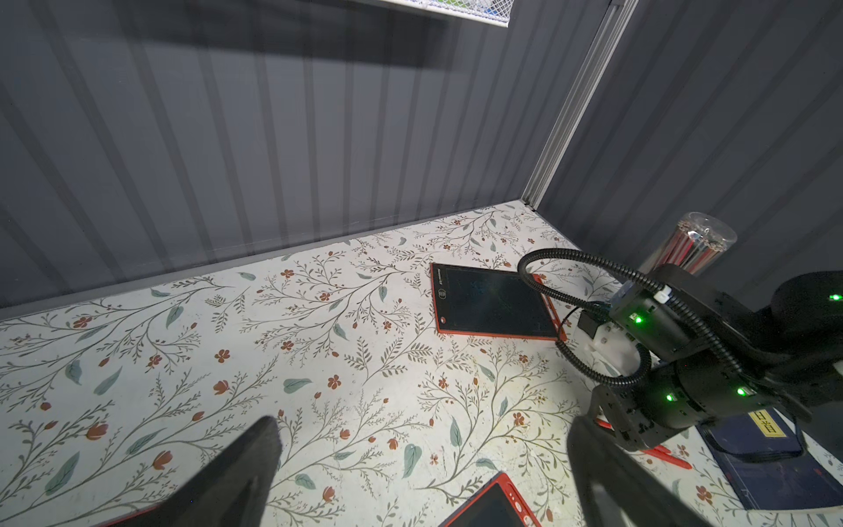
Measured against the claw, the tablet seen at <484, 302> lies right.
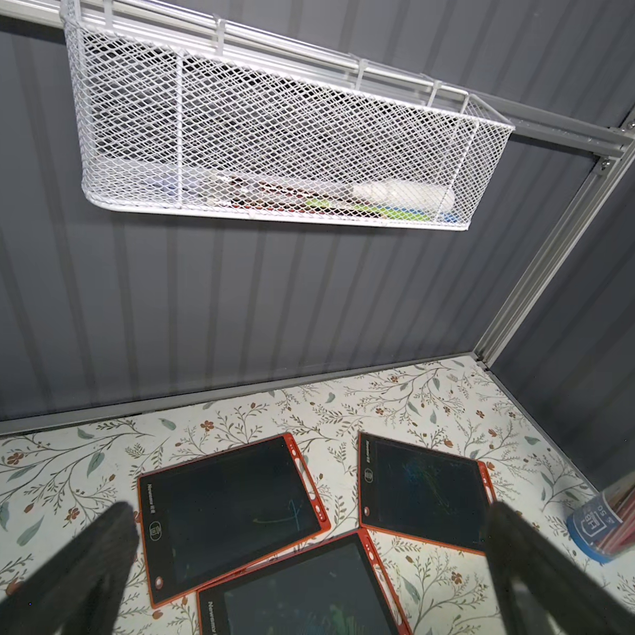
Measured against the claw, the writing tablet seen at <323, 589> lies right.
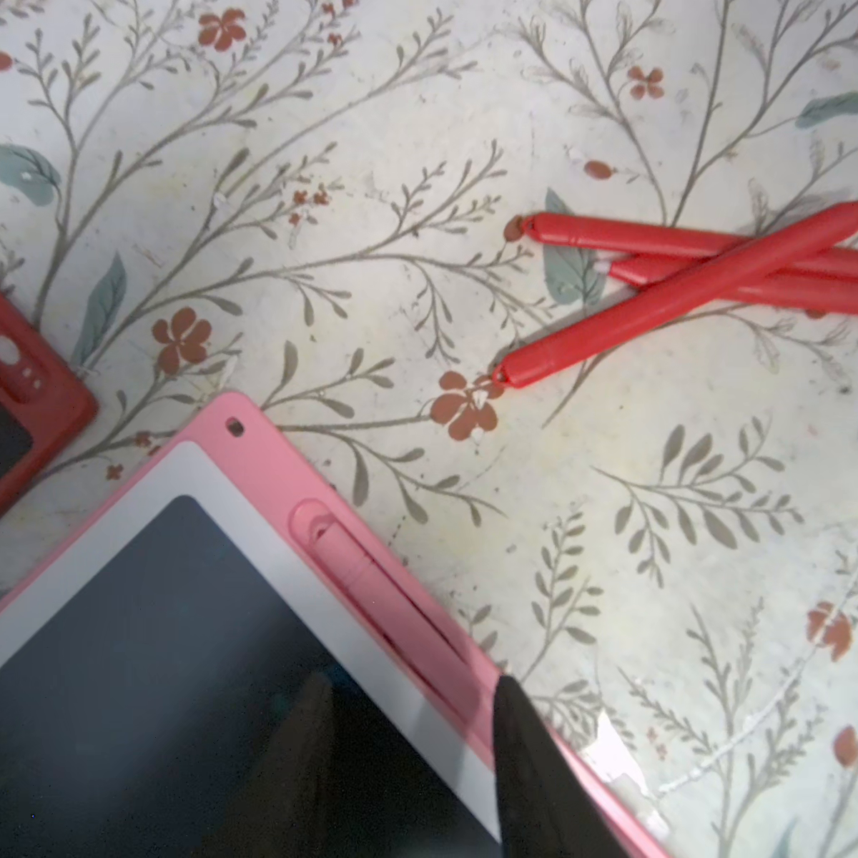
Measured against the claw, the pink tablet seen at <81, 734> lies left.
